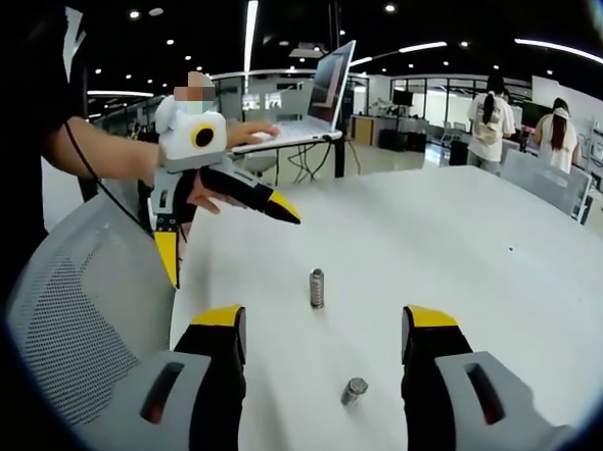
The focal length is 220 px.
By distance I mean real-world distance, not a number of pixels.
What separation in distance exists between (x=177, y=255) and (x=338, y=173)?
674 millimetres

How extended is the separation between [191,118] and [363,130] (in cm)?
520.6

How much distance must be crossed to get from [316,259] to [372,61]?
647.5 cm

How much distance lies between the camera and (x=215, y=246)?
37.1 cm

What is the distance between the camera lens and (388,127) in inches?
173.14

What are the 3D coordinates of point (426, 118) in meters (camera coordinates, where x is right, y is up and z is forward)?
(3.288, 2.830, 4.544)

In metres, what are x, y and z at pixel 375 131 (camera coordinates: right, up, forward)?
(1.681, 2.171, 4.435)

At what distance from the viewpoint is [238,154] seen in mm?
476

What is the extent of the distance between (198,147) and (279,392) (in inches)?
10.27

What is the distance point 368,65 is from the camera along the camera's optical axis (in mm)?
4679

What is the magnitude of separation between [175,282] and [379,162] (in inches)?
155.42

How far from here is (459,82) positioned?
349.4 cm

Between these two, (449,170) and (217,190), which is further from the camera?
(449,170)

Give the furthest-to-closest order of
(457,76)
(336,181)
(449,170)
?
(457,76) > (449,170) > (336,181)

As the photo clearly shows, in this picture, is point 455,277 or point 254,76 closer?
point 455,277

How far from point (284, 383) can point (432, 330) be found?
158mm

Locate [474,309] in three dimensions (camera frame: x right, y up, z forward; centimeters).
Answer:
(22.5, -11.6, 20.2)

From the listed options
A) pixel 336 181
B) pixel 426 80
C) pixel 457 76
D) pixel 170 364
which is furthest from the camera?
pixel 426 80

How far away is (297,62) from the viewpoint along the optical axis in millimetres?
4402

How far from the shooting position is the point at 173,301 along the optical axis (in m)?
0.270

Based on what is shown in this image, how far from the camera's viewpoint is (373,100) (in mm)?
4951

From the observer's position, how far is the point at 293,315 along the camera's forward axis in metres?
0.241
